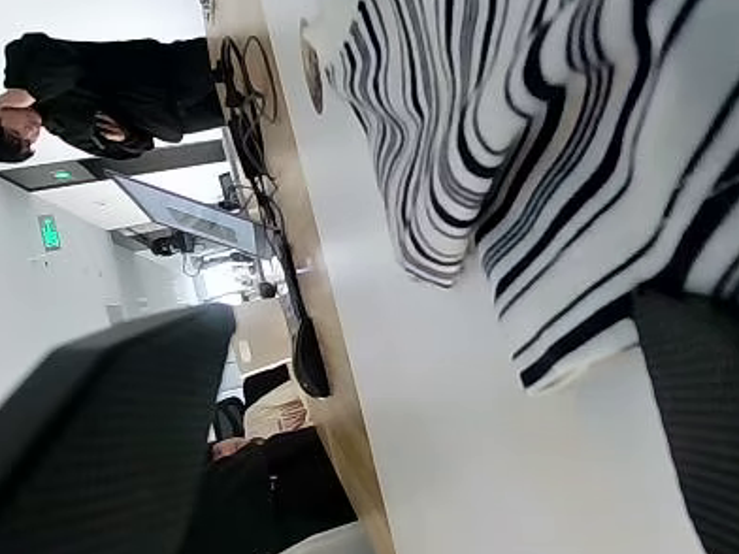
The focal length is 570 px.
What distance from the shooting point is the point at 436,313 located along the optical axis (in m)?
0.230

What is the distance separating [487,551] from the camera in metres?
0.244

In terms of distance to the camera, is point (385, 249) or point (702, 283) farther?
point (385, 249)

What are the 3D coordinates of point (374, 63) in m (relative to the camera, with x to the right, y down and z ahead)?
(0.002, -0.077, 0.208)

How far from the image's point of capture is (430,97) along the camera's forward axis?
0.167 m

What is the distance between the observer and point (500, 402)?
0.193 m

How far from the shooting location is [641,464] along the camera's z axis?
126mm

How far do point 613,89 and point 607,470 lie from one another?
0.094m

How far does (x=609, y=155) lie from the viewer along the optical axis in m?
0.100

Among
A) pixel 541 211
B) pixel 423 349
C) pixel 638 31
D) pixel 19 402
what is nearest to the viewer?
pixel 19 402

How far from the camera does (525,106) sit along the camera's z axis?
119mm

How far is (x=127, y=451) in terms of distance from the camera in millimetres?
68

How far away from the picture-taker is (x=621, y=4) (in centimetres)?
8.6

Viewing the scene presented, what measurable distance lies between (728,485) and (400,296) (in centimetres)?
20.6

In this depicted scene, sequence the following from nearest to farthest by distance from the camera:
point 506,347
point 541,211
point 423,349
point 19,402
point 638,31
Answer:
point 19,402, point 638,31, point 541,211, point 506,347, point 423,349

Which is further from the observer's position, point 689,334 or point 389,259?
point 389,259

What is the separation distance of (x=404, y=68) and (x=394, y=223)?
53mm

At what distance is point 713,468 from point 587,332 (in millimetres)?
52

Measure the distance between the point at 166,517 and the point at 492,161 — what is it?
0.334 feet

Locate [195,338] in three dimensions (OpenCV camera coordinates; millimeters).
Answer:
(-25, 9, 84)

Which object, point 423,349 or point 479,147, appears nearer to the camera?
point 479,147

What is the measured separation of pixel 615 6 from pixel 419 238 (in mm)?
110

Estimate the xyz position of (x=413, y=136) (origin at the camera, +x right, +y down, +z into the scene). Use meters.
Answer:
(0.014, -0.045, 0.182)
